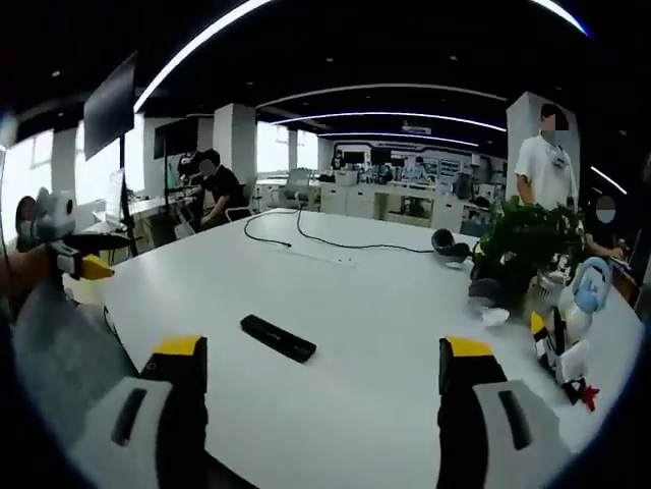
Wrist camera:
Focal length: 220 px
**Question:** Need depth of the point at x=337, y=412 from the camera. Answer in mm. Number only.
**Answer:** 219

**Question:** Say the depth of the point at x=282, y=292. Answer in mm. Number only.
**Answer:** 490

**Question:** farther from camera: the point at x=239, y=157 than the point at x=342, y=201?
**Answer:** yes

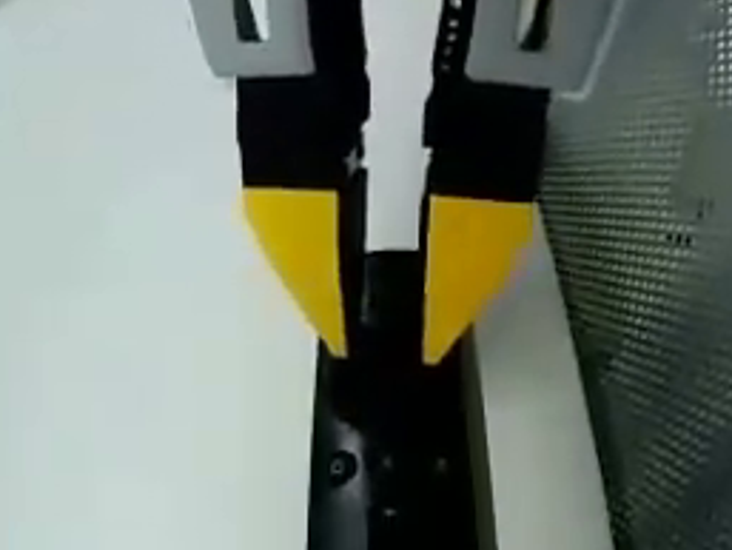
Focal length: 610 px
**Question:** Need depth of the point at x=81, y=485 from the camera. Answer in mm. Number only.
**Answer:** 142

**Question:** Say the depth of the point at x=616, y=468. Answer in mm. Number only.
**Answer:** 148

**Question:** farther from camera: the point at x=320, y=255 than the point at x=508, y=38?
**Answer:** yes

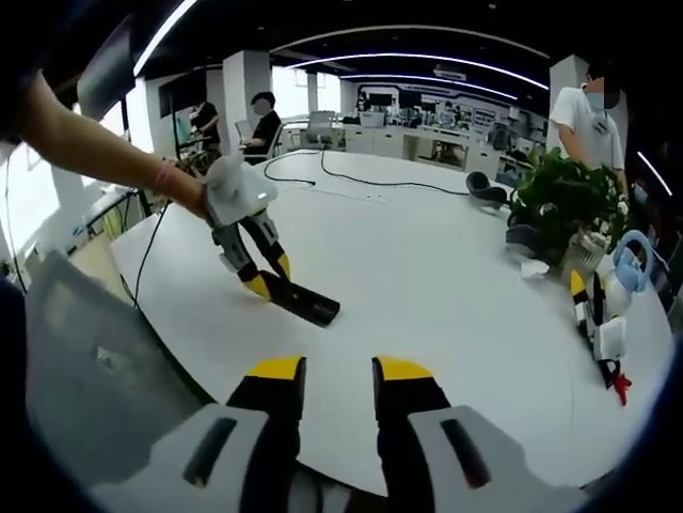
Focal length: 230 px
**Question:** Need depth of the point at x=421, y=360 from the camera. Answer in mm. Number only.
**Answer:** 240

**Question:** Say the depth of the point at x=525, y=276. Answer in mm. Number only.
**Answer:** 331

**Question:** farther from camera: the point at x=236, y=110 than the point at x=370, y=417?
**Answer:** yes

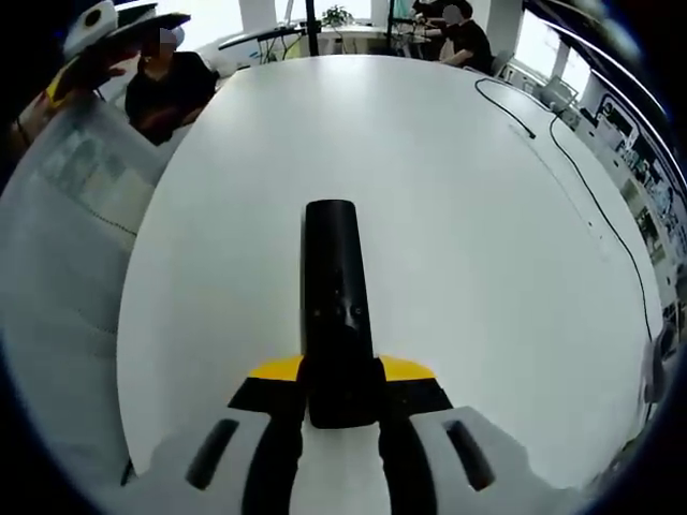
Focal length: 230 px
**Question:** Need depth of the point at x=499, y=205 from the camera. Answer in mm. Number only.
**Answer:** 183

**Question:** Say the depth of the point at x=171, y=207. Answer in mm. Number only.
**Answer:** 192

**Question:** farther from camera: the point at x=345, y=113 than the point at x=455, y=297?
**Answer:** yes

